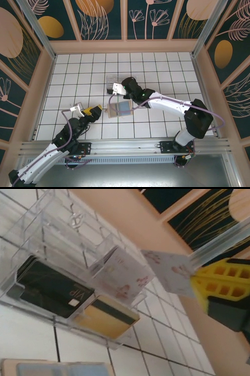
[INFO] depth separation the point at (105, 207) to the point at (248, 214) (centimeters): 20
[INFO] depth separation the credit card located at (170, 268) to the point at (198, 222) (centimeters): 59
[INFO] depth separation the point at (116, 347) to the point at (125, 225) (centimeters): 39
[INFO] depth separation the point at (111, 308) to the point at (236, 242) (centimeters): 60
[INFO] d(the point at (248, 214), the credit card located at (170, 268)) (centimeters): 75
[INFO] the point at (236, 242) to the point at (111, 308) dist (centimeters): 73
